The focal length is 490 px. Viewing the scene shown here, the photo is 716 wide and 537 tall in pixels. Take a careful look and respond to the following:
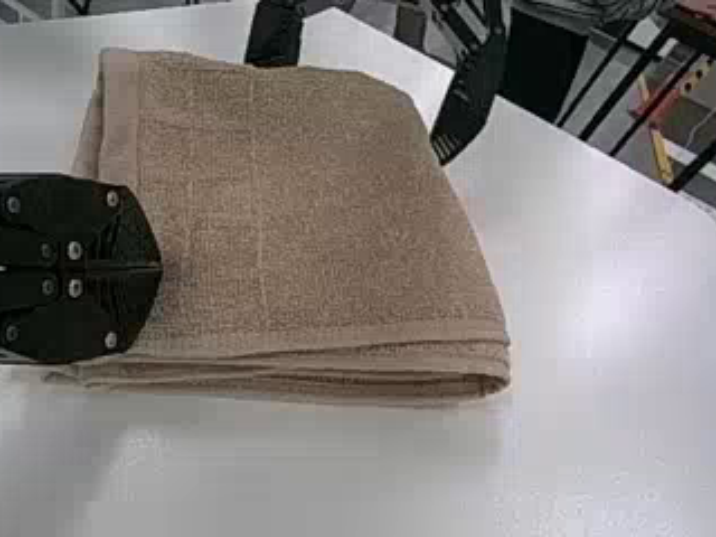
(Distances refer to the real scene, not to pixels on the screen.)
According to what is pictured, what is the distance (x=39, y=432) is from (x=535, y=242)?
1.108 ft

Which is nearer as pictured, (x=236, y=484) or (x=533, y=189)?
(x=236, y=484)

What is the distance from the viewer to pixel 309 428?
0.191 m

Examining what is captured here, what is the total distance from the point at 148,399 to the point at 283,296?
64 mm

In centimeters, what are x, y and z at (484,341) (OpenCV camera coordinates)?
(5.4, 3.1, 21.5)

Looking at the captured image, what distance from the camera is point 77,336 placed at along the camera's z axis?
14.3 cm

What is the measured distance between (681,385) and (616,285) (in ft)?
0.293

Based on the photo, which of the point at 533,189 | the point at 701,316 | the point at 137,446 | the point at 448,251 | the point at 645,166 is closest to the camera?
the point at 137,446

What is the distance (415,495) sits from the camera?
0.188 meters

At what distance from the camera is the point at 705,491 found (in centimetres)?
25.4

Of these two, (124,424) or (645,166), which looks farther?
(645,166)

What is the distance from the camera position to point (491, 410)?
0.776 feet

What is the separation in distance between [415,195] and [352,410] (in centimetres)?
11.1

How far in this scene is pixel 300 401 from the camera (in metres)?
0.199

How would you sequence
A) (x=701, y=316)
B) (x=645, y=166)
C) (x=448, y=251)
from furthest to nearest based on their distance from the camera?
1. (x=645, y=166)
2. (x=701, y=316)
3. (x=448, y=251)

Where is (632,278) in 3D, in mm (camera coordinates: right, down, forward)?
(215, 8, 397)

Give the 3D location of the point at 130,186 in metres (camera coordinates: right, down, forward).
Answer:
(-0.101, -0.036, 0.208)

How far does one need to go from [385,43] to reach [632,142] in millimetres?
4376

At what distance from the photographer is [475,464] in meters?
0.210

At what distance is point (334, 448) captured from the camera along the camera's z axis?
7.43 inches

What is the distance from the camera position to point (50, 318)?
0.434 ft

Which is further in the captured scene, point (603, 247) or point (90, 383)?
point (603, 247)

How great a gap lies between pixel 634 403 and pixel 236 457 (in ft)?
0.747
